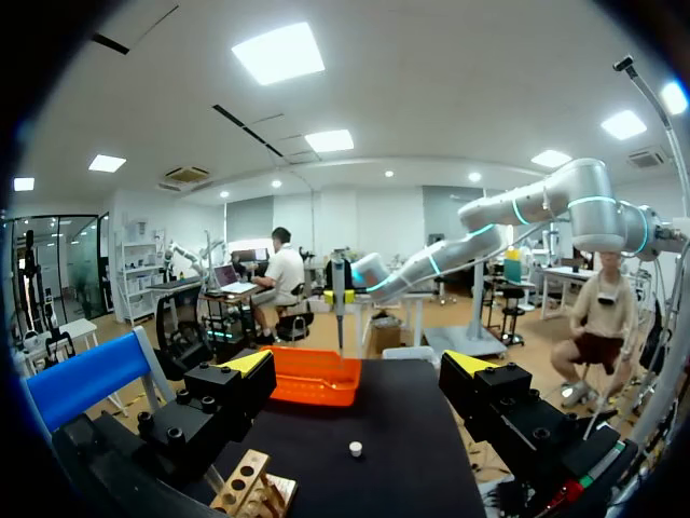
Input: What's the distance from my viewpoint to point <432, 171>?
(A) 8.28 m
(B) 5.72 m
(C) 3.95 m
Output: C
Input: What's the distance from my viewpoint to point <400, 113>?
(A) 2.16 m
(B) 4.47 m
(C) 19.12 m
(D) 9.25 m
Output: A
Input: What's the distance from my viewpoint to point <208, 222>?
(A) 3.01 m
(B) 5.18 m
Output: B
